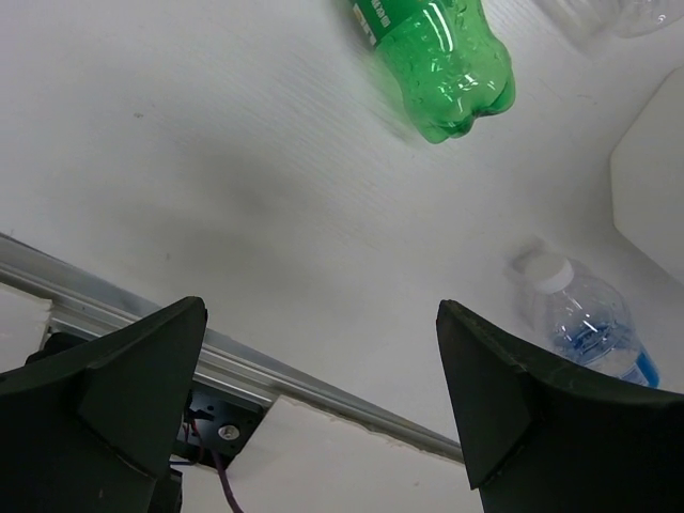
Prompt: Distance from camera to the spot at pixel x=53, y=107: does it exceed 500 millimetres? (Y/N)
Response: N.

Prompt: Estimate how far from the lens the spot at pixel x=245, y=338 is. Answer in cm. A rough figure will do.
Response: About 37 centimetres.

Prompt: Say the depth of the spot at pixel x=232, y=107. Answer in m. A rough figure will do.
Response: Its depth is about 0.28 metres.

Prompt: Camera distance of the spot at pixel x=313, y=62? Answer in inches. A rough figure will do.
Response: Around 11 inches.

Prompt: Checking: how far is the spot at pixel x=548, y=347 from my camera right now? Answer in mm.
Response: Approximately 370 millimetres.

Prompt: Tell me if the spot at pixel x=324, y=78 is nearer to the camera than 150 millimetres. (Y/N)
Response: N.

